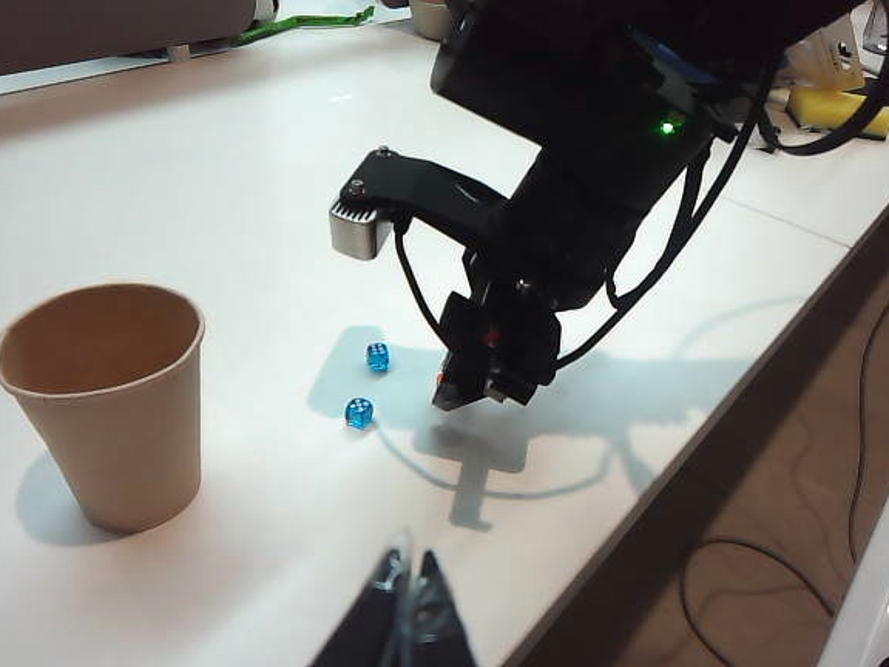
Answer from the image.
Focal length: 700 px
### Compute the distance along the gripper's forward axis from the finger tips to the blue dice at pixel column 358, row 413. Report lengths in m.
0.235 meters

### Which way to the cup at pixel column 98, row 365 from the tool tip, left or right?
left

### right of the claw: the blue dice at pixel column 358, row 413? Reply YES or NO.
NO

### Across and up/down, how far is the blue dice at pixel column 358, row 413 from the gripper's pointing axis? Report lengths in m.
0.056 meters to the left, 0.158 meters down

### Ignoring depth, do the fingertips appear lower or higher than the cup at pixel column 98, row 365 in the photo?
lower

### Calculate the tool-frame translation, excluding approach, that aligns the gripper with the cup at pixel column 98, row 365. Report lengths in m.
0.162 meters to the left, 0.100 meters down

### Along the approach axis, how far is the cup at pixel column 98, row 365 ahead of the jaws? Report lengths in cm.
19.6 centimeters

